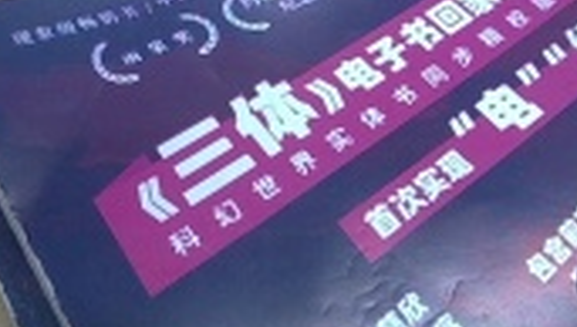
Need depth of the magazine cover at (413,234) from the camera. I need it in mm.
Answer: 143 mm
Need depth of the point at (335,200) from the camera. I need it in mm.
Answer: 145 mm
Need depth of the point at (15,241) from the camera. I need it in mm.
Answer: 140 mm
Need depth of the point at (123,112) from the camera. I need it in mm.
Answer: 153 mm
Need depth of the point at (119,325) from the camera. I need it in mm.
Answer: 124 mm
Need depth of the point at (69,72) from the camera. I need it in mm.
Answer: 157 mm
